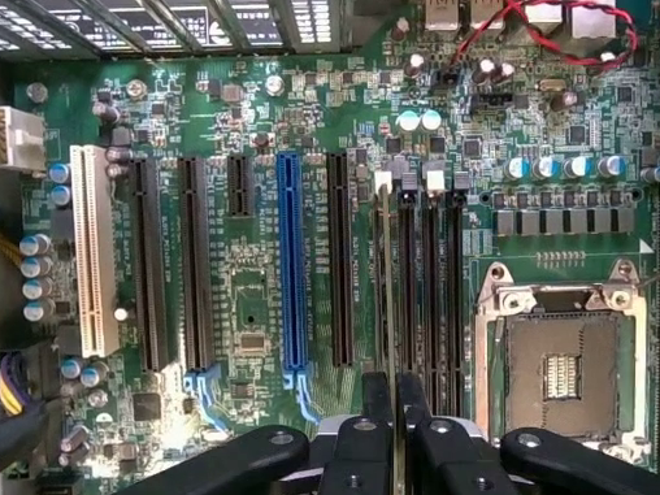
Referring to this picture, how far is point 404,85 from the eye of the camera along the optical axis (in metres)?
0.217

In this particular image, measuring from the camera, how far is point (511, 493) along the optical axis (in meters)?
0.081

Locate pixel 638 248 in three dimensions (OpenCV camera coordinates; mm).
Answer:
(136, 1, 218)

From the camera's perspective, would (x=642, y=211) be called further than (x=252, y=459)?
Yes

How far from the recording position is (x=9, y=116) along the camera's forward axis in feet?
0.649

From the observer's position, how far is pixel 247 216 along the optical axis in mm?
221

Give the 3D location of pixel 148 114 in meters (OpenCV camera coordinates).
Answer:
(-0.077, -0.057, 0.221)

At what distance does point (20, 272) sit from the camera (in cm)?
22.6

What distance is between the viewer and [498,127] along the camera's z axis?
0.217 meters

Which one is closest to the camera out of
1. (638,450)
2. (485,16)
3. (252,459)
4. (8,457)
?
(252,459)

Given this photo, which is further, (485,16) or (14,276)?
(14,276)

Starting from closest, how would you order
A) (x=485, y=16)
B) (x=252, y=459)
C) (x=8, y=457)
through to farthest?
(x=252, y=459)
(x=8, y=457)
(x=485, y=16)

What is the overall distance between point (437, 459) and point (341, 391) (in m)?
0.133

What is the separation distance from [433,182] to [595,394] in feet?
0.397

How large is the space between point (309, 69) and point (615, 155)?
137mm

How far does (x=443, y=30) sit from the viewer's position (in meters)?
0.199

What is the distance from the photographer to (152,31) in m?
0.209

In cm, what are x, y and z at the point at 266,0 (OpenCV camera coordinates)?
(-2.0, -8.0, 16.6)

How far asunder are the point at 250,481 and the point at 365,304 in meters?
0.134

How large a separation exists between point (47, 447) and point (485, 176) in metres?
0.217

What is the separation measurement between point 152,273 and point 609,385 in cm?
20.4

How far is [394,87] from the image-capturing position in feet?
0.713

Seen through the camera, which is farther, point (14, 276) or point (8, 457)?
point (14, 276)
